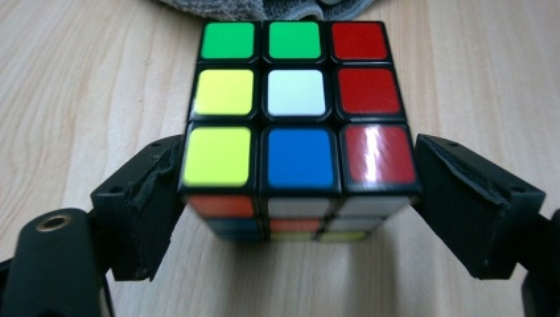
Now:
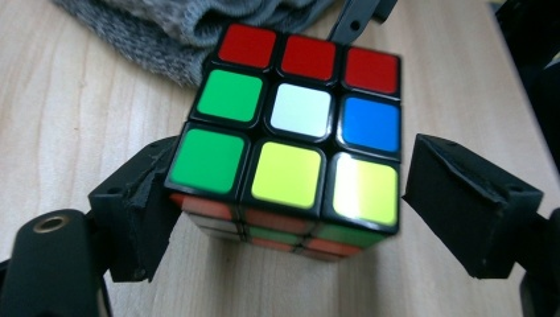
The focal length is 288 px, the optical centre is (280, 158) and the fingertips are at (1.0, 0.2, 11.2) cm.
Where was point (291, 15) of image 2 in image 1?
[341, 3]
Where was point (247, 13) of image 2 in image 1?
out of view
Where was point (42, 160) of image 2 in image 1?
[111, 126]
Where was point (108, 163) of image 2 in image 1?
[167, 132]
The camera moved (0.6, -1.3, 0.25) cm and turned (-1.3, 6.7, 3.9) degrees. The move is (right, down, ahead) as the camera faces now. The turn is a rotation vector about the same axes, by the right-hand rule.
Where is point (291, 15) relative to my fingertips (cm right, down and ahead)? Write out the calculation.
Same point in image 1: (341, 3)
Lens distortion: small
Corrected for the turn = (341, 3) rotated by (1.3, -6.7, -3.9) degrees = (296, -6)
Disparity in y = -6 - 15 = -21 px
Pixels from centre = -6 - 158 = -164 px
Depth = (focal length * move down - pixels from centre * move ahead) / disparity = (288 * (-1.3) - (-164) * 0.25) / (-21) = (-374.4 - (-41)) / (-21) = -333.4 / (-21) = 15.9 cm
Right of the camera = (x - centre x) * depth / focal length = (291 - 280) * 15.9 / 288 = 0.6 cm
Down from the camera = (y - centre y) * depth / focal length = (15 - 158) * 15.9 / 288 = -7.9 cm
From the fingertips = (right, down, depth) - fingertips = (0.6, -7.9, 15.9) - (1.0, 0.2, 11.2) = (-0.4, -8.1, 4.7) cm
If I closed now, would that point be between the fingertips? no
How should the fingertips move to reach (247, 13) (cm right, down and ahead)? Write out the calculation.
Same point in image 1: out of view, so can't triangulate
Estimated depth: about 12.8 cm
Right of the camera = (x - centre x) * depth / focal length = (247 - 280) * 12.8 / 288 = -1.5 cm
Down from the camera = (y - centre y) * depth / focal length = (13 - 158) * 12.8 / 288 = -6.4 cm
From the fingertips = (right, down, depth) - fingertips = (-1.5, -6.4, 12.8) - (1.0, 0.2, 11.2) = (-2.5, -6.6, 1.6) cm
If I closed now, would that point be between the fingertips? no
